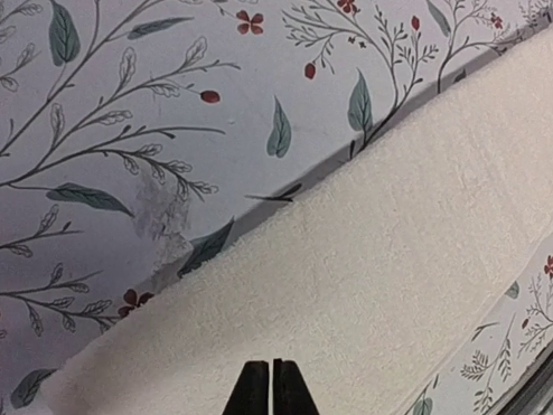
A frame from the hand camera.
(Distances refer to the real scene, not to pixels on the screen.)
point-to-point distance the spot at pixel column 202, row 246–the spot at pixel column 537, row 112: 24cm
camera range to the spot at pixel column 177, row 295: 14cm
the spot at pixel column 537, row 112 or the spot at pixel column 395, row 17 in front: the spot at pixel column 395, row 17
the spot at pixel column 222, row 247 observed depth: 15cm
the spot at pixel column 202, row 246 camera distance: 15cm
